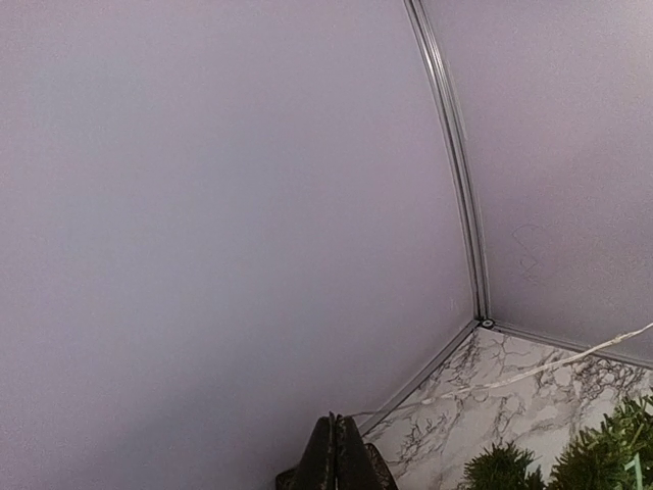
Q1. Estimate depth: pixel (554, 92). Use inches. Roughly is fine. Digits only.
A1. 19

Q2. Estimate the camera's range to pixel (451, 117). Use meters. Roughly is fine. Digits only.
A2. 0.68

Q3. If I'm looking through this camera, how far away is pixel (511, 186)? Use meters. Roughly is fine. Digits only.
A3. 0.66

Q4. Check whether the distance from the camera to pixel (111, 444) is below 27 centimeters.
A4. No.

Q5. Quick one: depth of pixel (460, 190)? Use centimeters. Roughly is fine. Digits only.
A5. 74

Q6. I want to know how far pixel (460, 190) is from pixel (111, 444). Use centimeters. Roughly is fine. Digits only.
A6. 82

